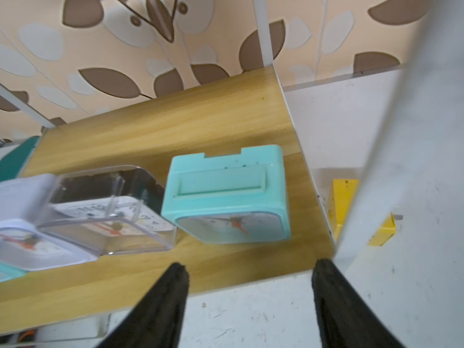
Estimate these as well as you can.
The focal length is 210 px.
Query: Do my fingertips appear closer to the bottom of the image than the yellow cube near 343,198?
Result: yes
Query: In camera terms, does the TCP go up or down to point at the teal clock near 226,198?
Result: up
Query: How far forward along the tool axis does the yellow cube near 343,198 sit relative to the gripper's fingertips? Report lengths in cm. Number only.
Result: 14.0
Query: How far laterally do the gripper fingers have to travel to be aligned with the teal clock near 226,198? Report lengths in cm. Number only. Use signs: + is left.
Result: +1.0
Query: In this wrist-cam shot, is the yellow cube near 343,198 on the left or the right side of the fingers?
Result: right
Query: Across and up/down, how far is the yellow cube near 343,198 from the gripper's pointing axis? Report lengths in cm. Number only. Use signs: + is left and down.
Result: -11.2, +6.7
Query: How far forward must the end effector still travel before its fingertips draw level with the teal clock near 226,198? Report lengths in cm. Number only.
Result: 1.9
